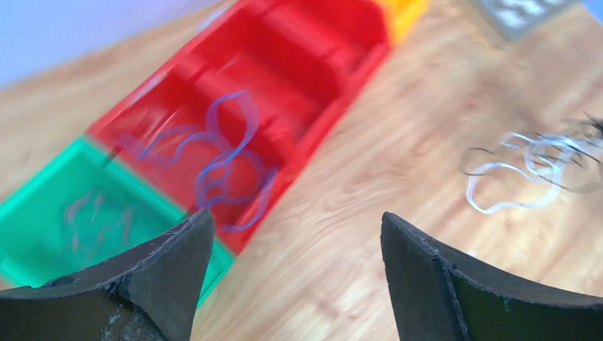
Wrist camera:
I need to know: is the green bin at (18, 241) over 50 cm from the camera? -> no
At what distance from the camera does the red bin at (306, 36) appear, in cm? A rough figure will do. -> 40 cm
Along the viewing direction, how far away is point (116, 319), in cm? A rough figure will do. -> 7 cm
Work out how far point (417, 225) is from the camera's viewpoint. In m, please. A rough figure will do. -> 0.43 m
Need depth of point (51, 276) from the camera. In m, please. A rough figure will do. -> 0.29 m
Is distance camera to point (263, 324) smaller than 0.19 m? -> no
